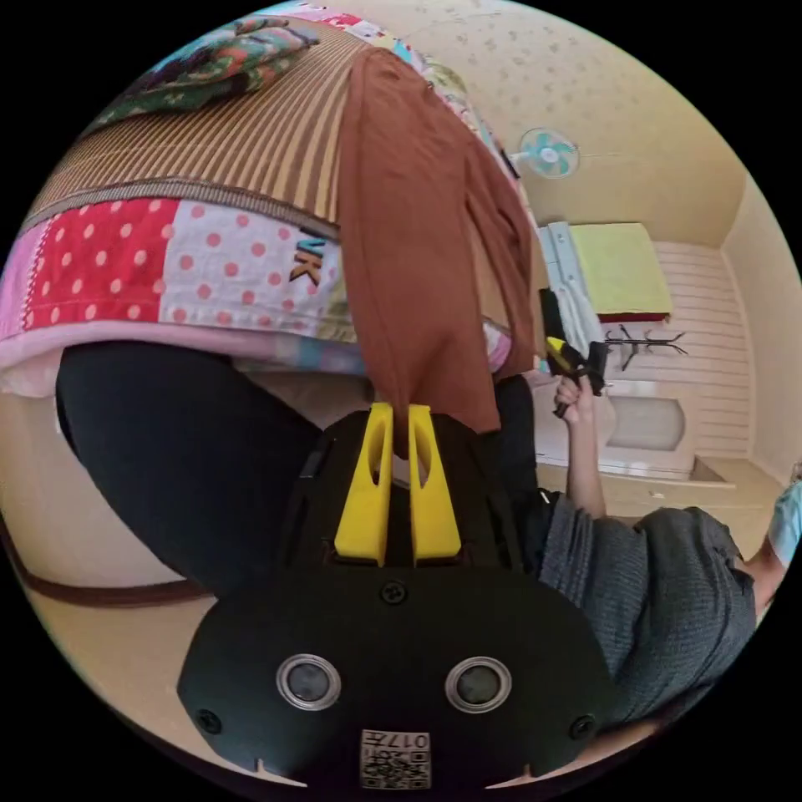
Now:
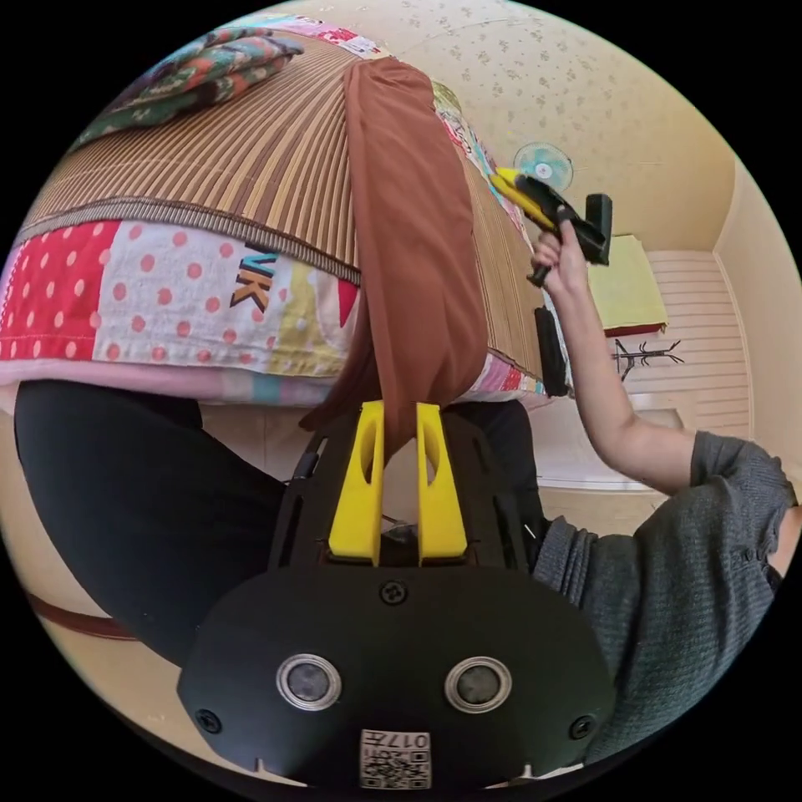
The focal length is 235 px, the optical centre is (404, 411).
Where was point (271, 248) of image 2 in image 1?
[322, 234]
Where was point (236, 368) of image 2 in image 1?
[289, 333]
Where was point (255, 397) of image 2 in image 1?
[300, 359]
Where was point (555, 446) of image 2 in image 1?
[556, 424]
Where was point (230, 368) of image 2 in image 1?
[284, 332]
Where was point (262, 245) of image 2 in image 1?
[314, 231]
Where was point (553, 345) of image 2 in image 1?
[556, 324]
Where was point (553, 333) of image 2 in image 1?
[556, 313]
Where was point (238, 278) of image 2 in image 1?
[295, 258]
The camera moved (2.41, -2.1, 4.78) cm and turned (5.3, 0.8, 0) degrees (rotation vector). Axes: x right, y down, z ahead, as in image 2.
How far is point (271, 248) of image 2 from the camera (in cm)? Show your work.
In image 1: (322, 234)
Lens distortion: too large to triangulate
Depth by eye ≈ 13.8 cm
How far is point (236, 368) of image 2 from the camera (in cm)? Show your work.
In image 1: (289, 333)
Lens distortion: too large to triangulate
Depth by eye ≈ 17.2 cm
